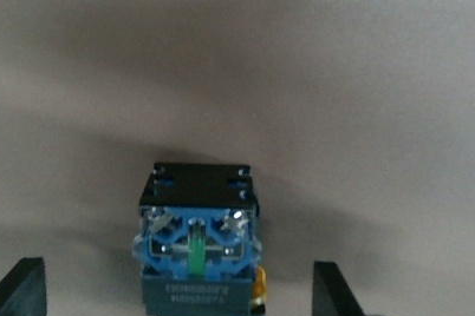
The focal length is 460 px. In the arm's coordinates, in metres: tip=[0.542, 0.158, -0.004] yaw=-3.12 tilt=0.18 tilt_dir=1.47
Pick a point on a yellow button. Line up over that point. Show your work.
Yellow button: at (196, 275)
Where the gripper would land: (183, 271)
Gap right in the picture ≈ 0.006 m
Gap up in the picture ≈ 0.021 m
Picture right, in the arm's axes = (cos(yaw), sin(yaw)) = (cos(-3.12), sin(-3.12)) = (-1.000, -0.022)
Picture up, in the arm's axes = (-sin(yaw), cos(yaw)) = (0.022, -1.000)
Move = gap right × picture right + gap up × picture up = 0.006 × (-1.000, -0.022) + 0.021 × (0.022, -1.000) = (-0.006, -0.021) m
Goal = tip + move = (0.542, 0.158) + (-0.006, -0.021) = (0.536, 0.137) m
Length of the move = √((-0.006)² + (-0.021)²) = 0.022 m
Already lined up (within 0.02 m)? 0.022 ≥ 0.02, so no
